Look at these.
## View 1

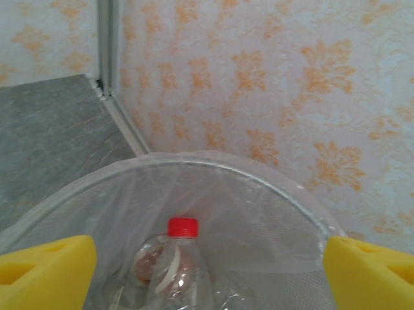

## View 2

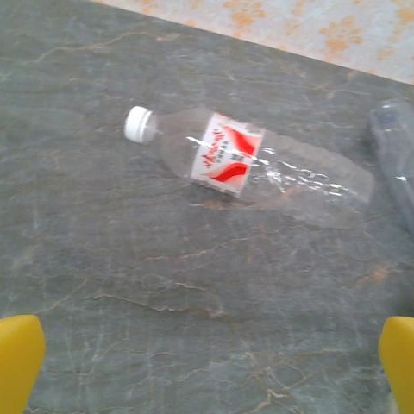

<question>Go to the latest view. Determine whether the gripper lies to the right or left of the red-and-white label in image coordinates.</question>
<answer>Left.</answer>
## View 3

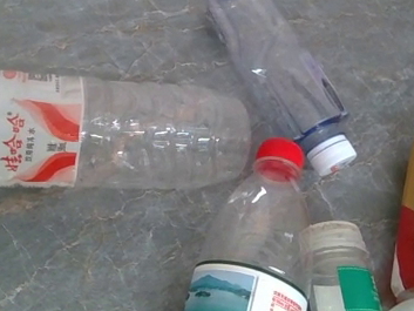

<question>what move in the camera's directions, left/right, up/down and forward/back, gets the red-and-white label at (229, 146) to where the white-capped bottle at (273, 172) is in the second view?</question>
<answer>Right 37 millimetres; down 21 millimetres; forward 2 millimetres.</answer>
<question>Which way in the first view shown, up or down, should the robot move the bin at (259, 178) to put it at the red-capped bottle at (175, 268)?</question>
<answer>Down.</answer>
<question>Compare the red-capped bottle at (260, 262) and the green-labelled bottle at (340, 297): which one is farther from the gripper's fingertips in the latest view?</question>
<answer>The green-labelled bottle.</answer>
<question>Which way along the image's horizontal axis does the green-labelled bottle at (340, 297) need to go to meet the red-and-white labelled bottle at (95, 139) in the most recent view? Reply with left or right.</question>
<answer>Left.</answer>
